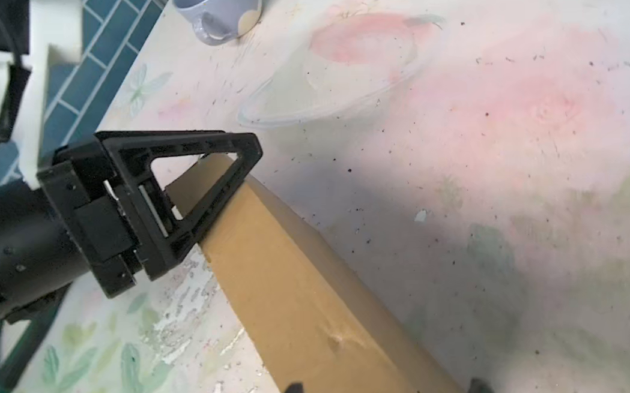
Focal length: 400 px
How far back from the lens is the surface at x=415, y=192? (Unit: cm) Maybe 35 cm.
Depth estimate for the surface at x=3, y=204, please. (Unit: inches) Around 9 in.
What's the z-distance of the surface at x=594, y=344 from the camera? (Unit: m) Its depth is about 0.24 m.
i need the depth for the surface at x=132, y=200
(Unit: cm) Roughly 22 cm.
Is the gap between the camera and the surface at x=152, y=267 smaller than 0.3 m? yes
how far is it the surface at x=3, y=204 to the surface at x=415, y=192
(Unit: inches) The distance is about 11 in.
